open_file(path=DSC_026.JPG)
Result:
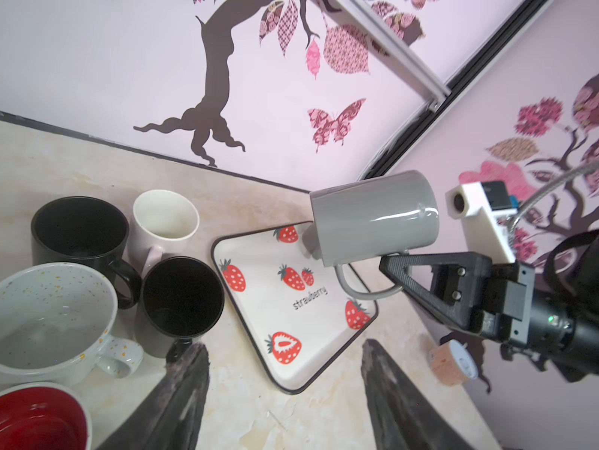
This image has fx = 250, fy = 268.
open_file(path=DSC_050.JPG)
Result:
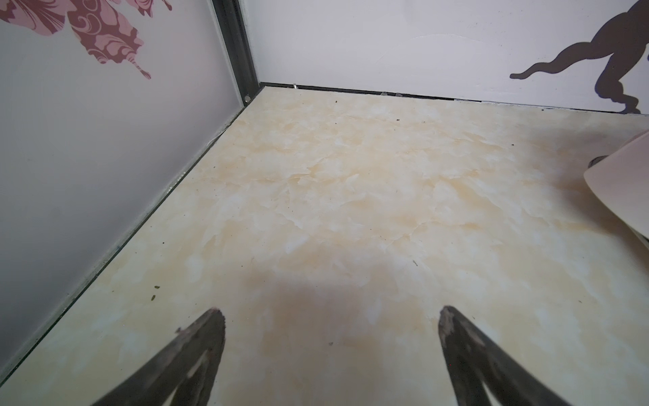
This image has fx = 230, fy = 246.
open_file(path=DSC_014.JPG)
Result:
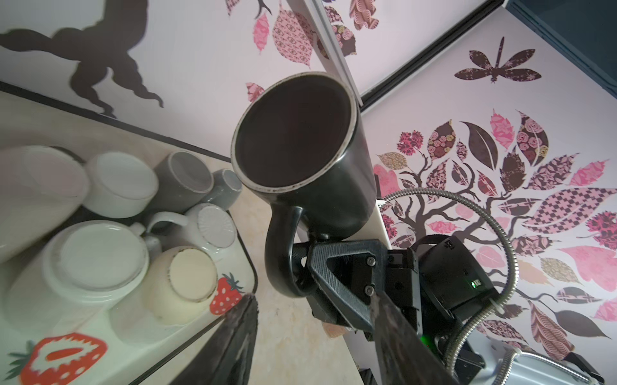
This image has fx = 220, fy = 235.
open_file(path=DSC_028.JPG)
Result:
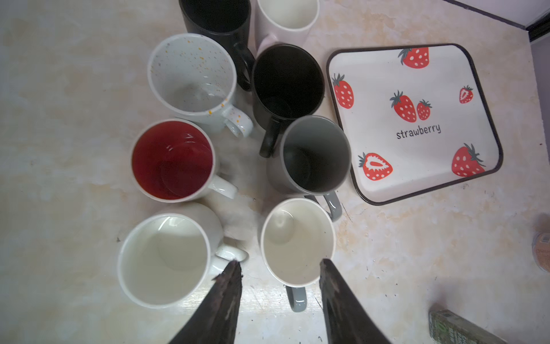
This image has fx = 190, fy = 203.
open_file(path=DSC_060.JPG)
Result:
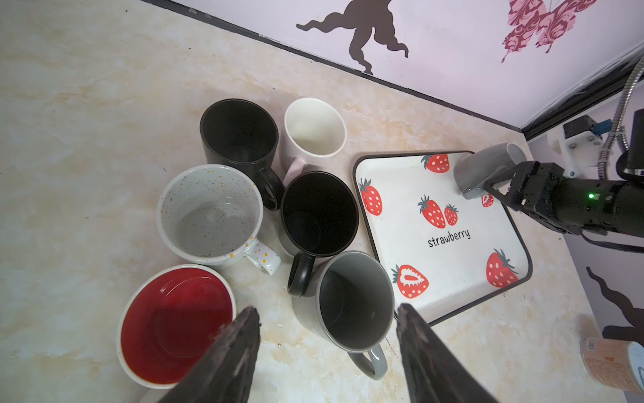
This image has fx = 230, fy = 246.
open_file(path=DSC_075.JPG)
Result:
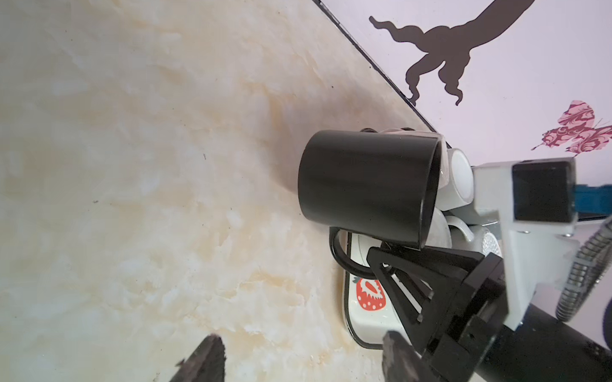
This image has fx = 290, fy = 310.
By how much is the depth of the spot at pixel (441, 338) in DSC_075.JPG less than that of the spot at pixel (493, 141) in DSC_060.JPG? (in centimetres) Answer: 40.2 cm
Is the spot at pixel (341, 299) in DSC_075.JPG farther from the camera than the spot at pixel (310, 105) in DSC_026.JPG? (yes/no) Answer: no
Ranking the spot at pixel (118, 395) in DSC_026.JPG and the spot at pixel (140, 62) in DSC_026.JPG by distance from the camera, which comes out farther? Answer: the spot at pixel (140, 62) in DSC_026.JPG
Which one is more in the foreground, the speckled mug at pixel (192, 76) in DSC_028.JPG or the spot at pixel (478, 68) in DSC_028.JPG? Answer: the speckled mug at pixel (192, 76) in DSC_028.JPG
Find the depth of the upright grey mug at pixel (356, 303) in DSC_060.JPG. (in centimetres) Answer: 27.8 cm
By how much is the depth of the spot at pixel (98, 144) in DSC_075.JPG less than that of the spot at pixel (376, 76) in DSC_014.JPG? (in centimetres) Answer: 54.3 cm
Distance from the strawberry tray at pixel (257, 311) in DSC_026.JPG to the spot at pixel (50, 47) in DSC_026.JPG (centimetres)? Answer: 51.6 cm
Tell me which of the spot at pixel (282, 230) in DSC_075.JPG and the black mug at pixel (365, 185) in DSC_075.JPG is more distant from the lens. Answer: the spot at pixel (282, 230) in DSC_075.JPG
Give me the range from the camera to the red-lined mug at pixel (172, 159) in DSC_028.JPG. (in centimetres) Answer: 26.7 cm
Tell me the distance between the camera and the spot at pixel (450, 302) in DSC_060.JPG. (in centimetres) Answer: 37.1 cm
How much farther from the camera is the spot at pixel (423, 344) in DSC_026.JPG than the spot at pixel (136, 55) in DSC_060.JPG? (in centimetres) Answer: 31.2 cm
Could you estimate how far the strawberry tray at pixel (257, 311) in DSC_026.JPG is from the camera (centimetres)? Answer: 42.4 cm
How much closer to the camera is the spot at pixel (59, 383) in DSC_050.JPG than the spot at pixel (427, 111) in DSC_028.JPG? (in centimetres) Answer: 24.1 cm
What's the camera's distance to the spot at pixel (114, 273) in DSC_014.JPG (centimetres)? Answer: 21.7 cm
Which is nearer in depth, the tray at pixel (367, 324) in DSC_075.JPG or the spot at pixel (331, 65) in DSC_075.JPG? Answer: the tray at pixel (367, 324) in DSC_075.JPG
